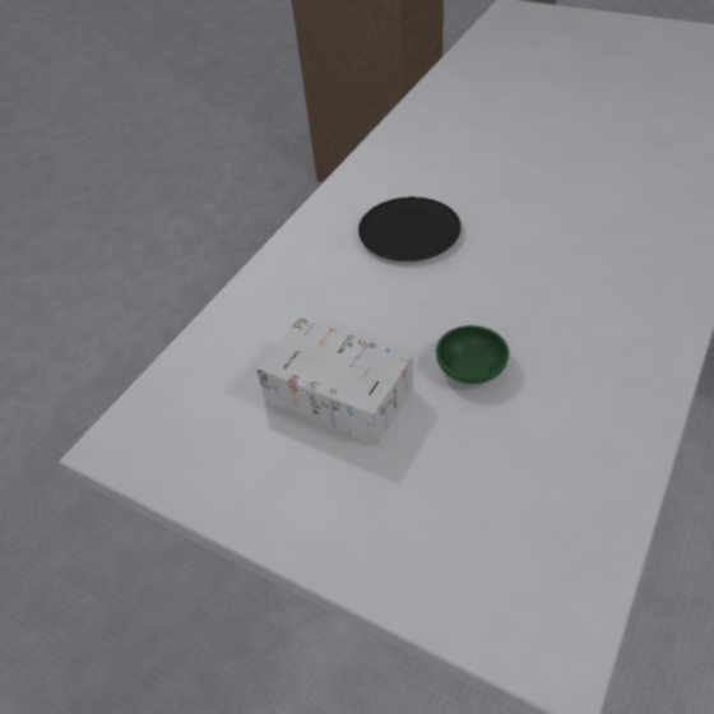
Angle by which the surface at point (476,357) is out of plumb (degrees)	88
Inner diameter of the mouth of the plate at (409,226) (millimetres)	140
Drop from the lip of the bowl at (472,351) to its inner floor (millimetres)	23
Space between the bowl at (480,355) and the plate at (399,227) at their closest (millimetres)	149
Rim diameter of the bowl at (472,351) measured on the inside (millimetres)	75
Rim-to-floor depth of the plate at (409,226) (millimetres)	9
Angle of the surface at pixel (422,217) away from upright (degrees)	90
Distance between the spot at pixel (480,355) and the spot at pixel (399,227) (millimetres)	267
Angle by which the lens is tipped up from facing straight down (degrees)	42
